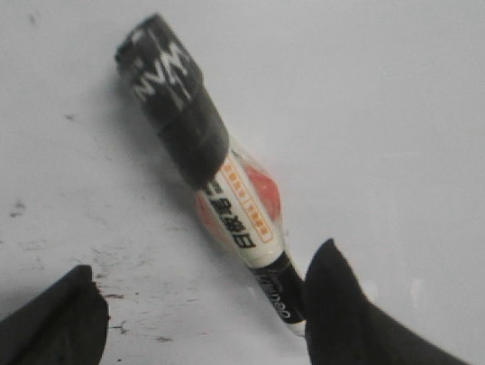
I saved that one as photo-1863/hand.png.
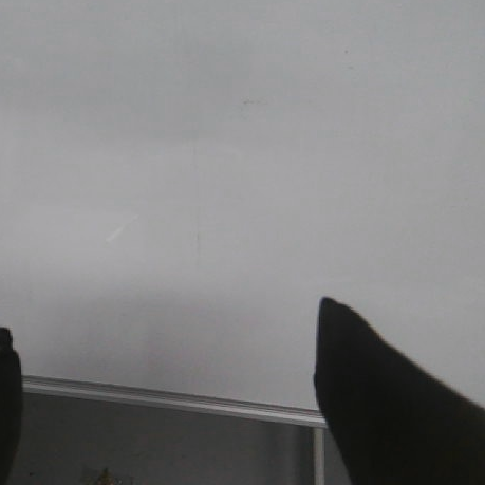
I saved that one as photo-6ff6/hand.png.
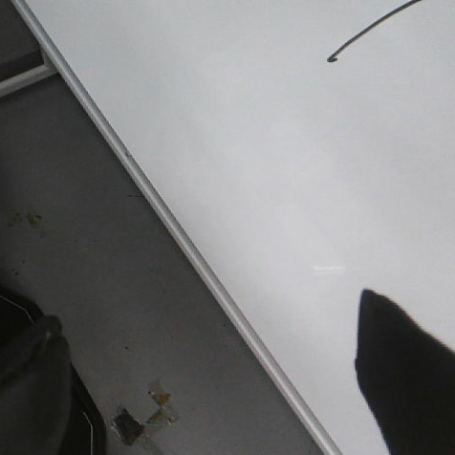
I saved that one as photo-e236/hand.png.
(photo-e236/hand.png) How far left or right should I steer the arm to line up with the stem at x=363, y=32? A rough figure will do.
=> The side-to-side move that centers the gripper on the stem at x=363, y=32 is 4 in to the right.
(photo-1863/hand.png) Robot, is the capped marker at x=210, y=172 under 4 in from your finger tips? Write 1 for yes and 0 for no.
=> 1
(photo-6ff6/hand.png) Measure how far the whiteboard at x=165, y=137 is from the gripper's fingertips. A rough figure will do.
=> The whiteboard at x=165, y=137 is located 8 in from the end effector's fingertips.
